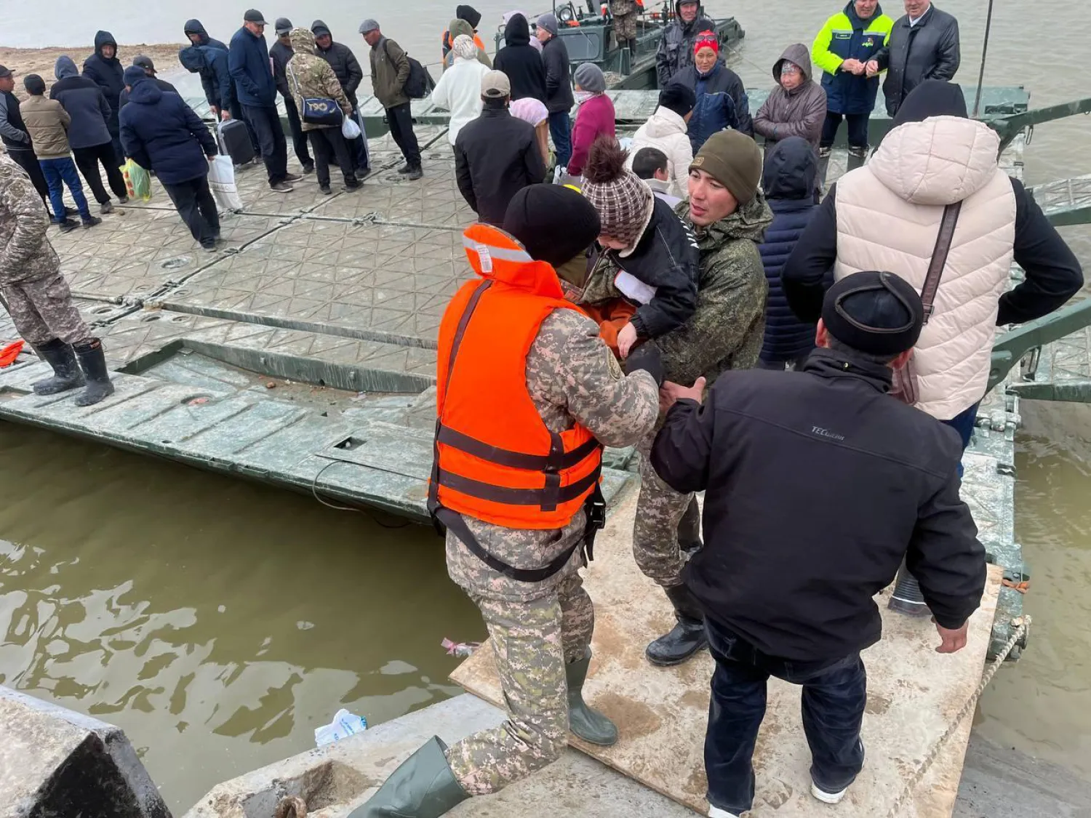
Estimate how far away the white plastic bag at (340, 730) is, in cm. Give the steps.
Edges: (314, 740), (365, 718)
Physical span ≈ 22.5 cm
Span in the image = √((365 − 314)² + (740 − 718)²) = 56 px
Focal length ≈ 800 px
Depth = focal length × physical span ÷ span in the image = 800 × 22.5 ÷ 56 = 321.4 cm
